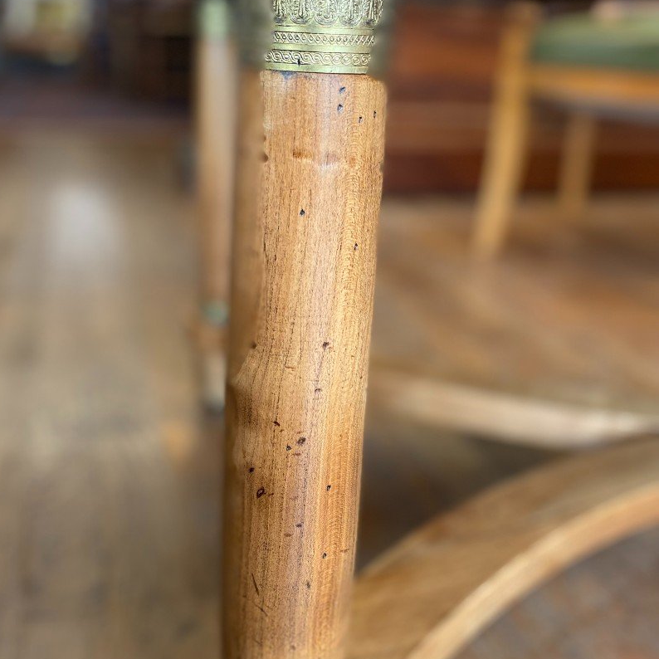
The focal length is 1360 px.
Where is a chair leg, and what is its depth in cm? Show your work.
Pixel: (505, 135)
Edges: (488, 255), (525, 2)
Size in pixels = sqrt((525 - 488)^2 + (255 - 2)^2) = 256 px
Actual size: about 50.1 cm
Distance from the camera = focal length * actual size / size in pixels = 1360 * 50.1 / 256 = 266.2 cm
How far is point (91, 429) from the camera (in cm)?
159.1
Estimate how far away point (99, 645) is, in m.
1.16
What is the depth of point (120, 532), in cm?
134.5
